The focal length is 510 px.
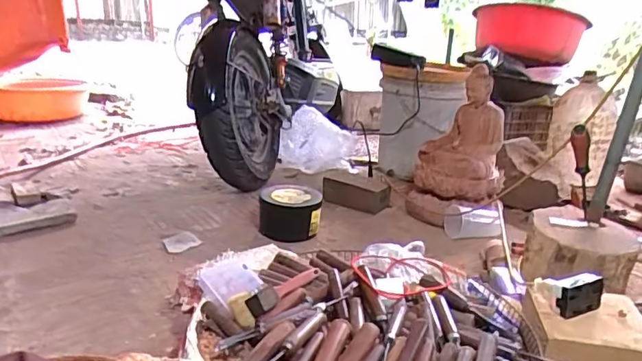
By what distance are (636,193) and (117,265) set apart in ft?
5.547

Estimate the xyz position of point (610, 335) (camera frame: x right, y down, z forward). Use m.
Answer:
(0.405, 0.216, 0.711)

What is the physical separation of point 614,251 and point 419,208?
499 mm

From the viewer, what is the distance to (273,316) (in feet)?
2.349

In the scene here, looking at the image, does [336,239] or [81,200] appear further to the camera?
[81,200]

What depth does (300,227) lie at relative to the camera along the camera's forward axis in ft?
3.819

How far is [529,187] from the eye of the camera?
143.7cm

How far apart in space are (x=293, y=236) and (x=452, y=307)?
0.461 metres

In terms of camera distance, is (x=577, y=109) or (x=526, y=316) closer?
(x=526, y=316)

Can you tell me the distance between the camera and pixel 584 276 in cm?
76.6

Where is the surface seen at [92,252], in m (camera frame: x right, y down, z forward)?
(-0.486, 0.152, 1.081)

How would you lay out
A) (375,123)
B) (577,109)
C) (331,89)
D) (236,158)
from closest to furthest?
(236,158), (577,109), (331,89), (375,123)

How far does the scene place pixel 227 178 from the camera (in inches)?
56.42

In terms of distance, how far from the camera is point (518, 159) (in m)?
1.500

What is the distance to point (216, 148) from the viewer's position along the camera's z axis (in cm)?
134.0

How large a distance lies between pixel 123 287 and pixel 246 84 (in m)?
0.745

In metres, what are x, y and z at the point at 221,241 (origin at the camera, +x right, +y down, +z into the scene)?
(-0.235, 0.144, 1.196)

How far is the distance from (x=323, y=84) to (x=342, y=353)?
1.604 metres

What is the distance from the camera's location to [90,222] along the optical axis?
1256mm

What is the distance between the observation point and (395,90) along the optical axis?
165.7 cm

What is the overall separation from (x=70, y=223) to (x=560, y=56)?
7.199 feet

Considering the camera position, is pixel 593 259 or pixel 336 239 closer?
pixel 593 259

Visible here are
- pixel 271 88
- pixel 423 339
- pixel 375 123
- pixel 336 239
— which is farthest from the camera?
pixel 375 123
